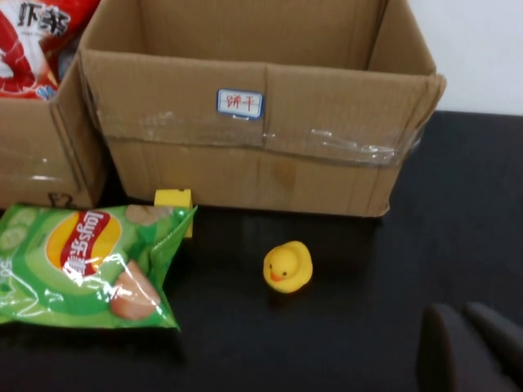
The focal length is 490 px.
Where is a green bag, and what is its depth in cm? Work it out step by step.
Location: (78, 269)
Edge pixels: (96, 327), (97, 210)
Size in the image = √((97 − 96)² + (327 − 210)²) = 117 px
Real size ≈ 10.2 cm
Distance = focal length × real size / size in the image = 490 × 10.2 / 117 = 42.7 cm
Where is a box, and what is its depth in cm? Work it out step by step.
Location: (289, 105)
Edge pixels: (93, 108), (434, 108)
Size in the image = 434 − 93 = 341 px
Real size ≈ 28.6 cm
Distance = focal length × real size / size in the image = 490 × 28.6 / 341 = 41.1 cm
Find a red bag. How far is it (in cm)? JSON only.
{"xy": [37, 28], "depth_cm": 49.8}
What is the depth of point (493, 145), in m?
0.615
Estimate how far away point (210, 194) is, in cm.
52.2
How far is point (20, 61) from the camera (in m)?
0.504
